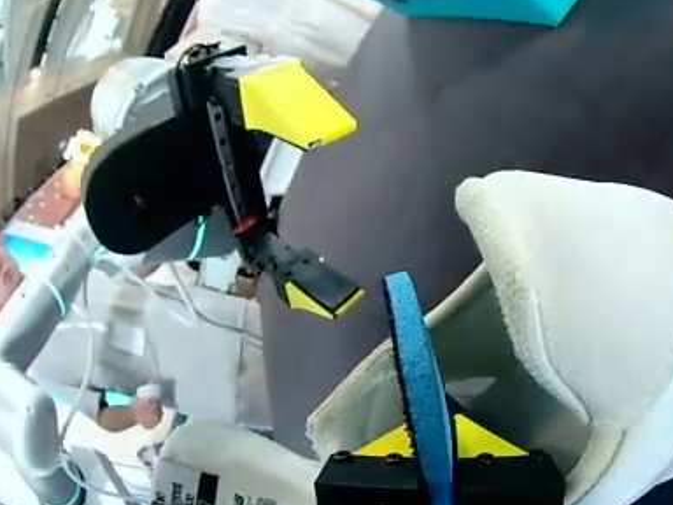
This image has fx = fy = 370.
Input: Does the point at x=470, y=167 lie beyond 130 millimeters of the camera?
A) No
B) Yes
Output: B
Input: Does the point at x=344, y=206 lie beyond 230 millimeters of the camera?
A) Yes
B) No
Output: A
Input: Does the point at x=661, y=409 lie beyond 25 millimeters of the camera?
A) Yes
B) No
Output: A
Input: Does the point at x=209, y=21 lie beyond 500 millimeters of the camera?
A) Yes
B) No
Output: A
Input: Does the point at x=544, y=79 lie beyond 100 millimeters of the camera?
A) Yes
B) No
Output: A
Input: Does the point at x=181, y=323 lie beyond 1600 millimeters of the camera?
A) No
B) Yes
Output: A
